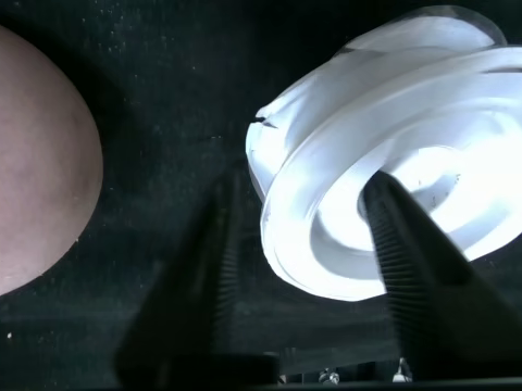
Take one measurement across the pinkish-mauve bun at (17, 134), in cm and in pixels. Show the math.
True size ≈ 5.7 cm
Edges: (17, 35), (17, 288)
Size in the image = 288 - 35 = 253 px
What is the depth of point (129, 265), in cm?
15.8
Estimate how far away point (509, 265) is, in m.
0.226
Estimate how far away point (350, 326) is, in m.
0.254
